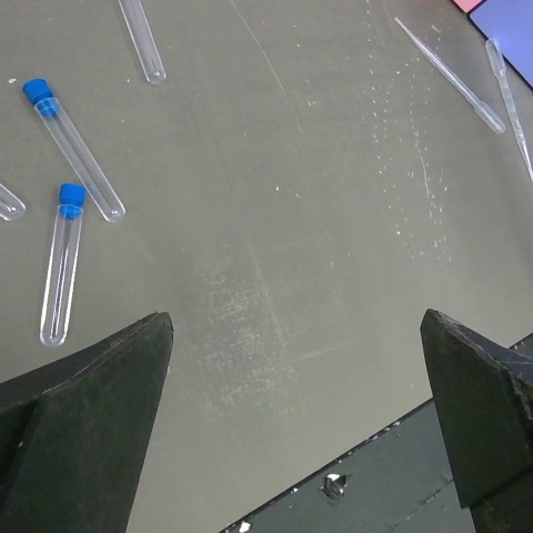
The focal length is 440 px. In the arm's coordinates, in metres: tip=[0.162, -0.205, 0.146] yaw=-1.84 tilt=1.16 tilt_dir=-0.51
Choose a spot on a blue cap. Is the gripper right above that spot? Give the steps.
Blue cap: pixel (36, 89)
Going straight down, the gripper lands at: (192, 341)
Gap right in the image ~ -0.099 m
Gap up in the image ~ 0.133 m
Image right, in the arm's axes = (cos(yaw), sin(yaw)) = (cos(-1.84), sin(-1.84)) = (-0.266, -0.964)
Image up, in the arm's axes = (-sin(yaw), cos(yaw)) = (0.964, -0.266)
Move = gap right * image right + gap up * image up = -0.099 * (-0.266, -0.964) + 0.133 * (0.964, -0.266) = (0.155, 0.060) m
New position = tip + move = (0.162, -0.205) + (0.155, 0.060) = (0.317, -0.145) m
Length of the move = sqrt(0.155**2 + 0.060**2) = 0.166 m
Lined up (within 0.02 m)? 0.166 >= 0.02, so no
